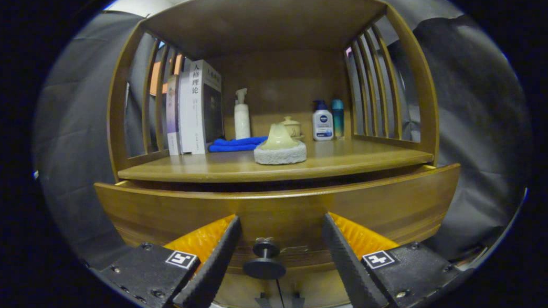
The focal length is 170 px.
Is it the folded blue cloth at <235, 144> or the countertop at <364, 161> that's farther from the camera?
The folded blue cloth
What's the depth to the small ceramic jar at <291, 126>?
447 mm
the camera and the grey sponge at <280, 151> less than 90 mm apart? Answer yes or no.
No
